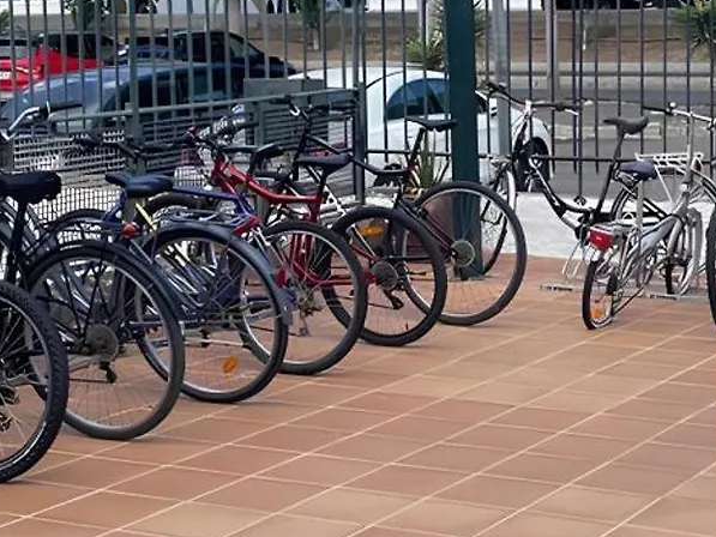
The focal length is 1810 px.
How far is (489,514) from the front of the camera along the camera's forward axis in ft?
17.8

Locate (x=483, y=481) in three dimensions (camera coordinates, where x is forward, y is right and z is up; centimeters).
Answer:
(583, 41, -69)

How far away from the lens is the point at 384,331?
836 centimetres

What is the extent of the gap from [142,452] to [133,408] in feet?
1.16

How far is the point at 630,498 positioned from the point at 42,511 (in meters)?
1.79

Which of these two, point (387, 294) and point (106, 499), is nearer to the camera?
point (106, 499)

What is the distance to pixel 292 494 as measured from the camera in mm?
5726

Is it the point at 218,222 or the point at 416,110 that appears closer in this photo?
the point at 218,222

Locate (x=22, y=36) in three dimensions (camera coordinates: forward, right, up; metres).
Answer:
(10.74, -1.90, 1.33)

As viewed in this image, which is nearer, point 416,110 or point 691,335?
point 691,335

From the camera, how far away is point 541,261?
34.7 ft

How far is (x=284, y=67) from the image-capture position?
10883 millimetres

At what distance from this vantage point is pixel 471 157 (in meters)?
9.86

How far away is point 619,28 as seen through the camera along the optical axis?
35.8 feet

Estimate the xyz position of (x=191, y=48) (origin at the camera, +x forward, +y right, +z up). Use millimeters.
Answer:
(10238, -905, 1214)

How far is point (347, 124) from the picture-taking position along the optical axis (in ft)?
35.1

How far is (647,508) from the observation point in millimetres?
5458

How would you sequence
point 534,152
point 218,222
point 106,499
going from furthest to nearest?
point 534,152, point 218,222, point 106,499

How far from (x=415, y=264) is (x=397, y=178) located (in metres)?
1.03

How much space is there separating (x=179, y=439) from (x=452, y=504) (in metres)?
1.34

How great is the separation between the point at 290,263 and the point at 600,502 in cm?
242

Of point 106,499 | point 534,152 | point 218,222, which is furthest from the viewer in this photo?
point 534,152

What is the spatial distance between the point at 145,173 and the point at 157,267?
108cm
